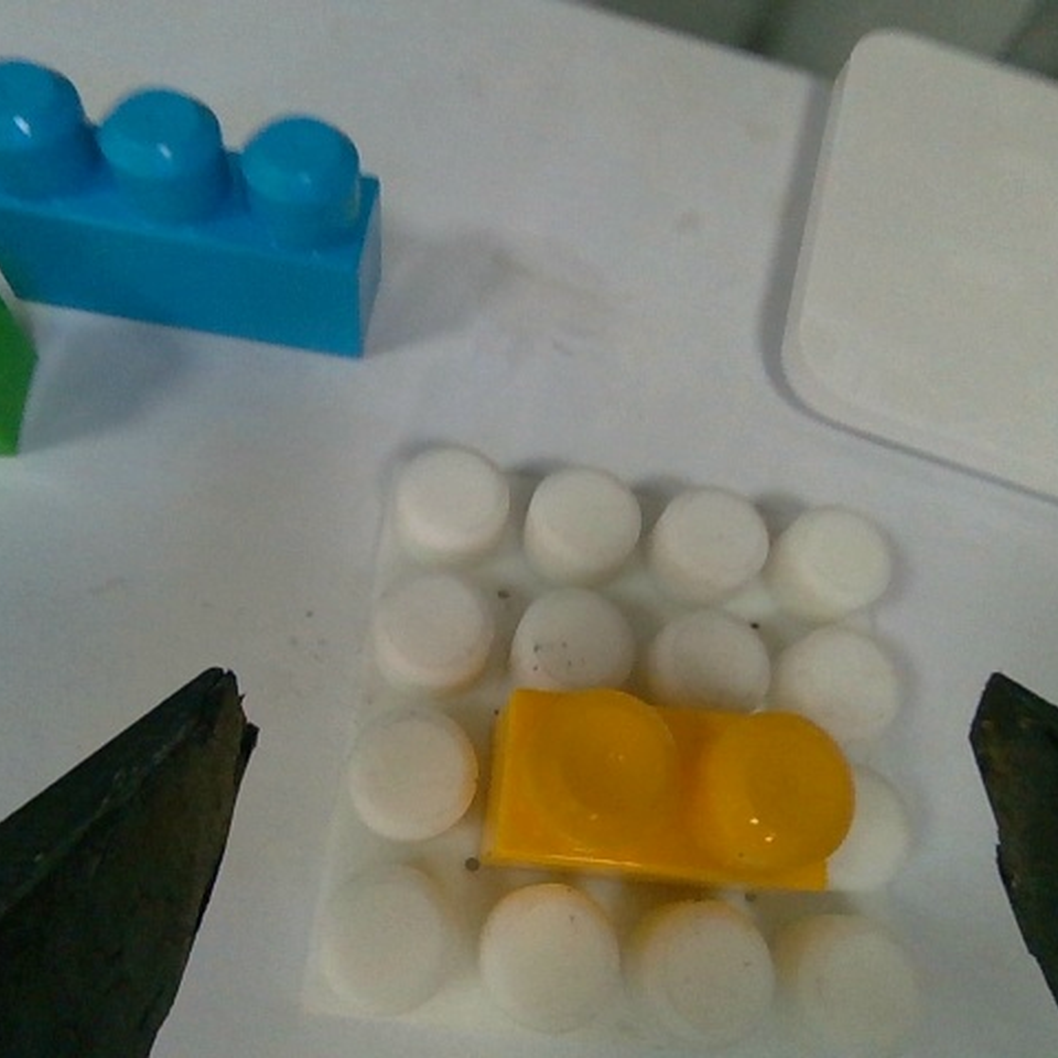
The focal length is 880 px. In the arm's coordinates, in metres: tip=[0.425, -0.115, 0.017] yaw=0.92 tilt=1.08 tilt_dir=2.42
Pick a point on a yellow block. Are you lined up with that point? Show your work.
Yellow block: at (668, 785)
Where the gripper would land, going straight down: (509, 838)
Gap right in the picture ≈ 0.026 m
Gap up in the picture ≈ 0.006 m
Picture right, in the arm's axes = (cos(yaw), sin(yaw)) = (cos(0.92), sin(0.92)) = (0.606, 0.796)
Picture up, in the arm's axes = (-sin(yaw), cos(yaw)) = (-0.796, 0.606)
Move = gap right × picture right + gap up × picture up = 0.026 × (0.606, 0.796) + 0.006 × (-0.796, 0.606) = (0.011, 0.024) m
Target = tip + move = (0.425, -0.115) + (0.011, 0.024) = (0.436, -0.091) m
Distance to move = √(0.011² + 0.024²) = 0.026 m
Lined up (within 0.02 m)? 0.026 ≥ 0.02, so no
